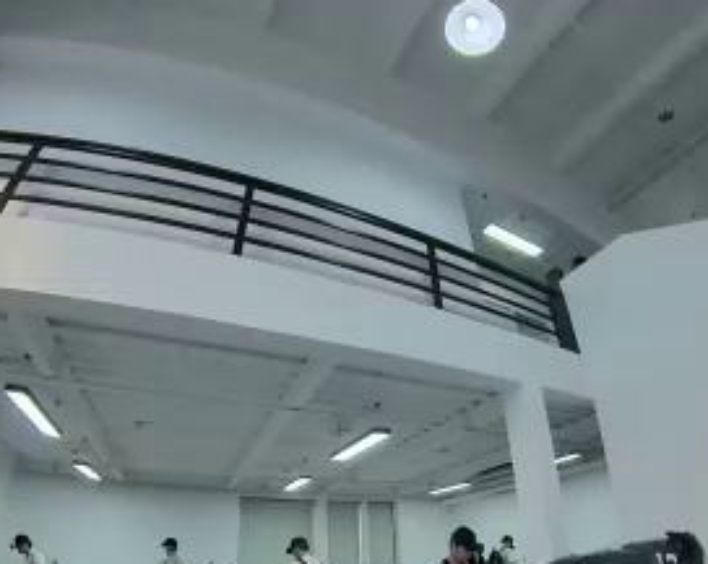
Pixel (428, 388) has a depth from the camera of 3.20 m.
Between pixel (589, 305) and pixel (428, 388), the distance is 1.66 m.
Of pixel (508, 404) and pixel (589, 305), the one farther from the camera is pixel (589, 305).
